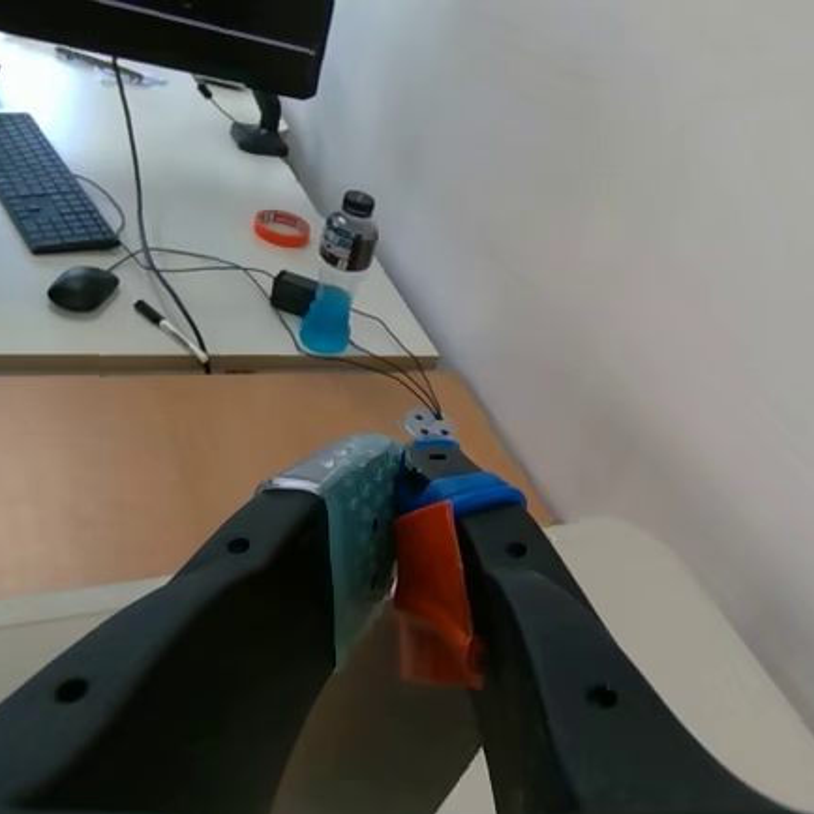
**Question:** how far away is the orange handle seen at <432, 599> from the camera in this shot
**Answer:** Approximately 10.6 cm

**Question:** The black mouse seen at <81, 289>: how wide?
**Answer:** Approximately 7.4 cm

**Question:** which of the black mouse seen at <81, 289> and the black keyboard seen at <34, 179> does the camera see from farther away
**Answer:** The black keyboard

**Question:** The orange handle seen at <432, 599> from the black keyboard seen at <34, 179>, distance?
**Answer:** Approximately 121.7 cm

